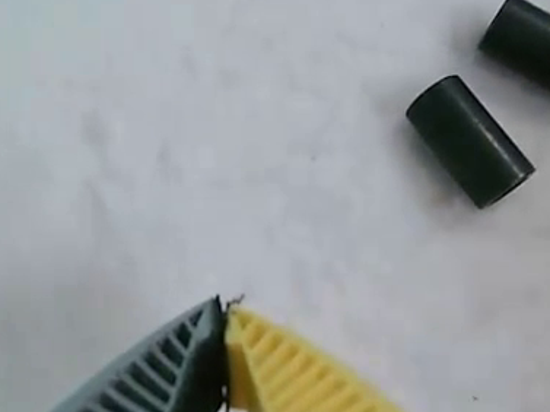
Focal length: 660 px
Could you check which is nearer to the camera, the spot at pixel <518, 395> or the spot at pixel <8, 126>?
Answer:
The spot at pixel <518, 395>
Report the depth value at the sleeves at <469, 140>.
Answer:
7.2 in
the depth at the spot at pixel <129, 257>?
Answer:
7.2 in
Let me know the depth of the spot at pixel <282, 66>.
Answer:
7.7 in
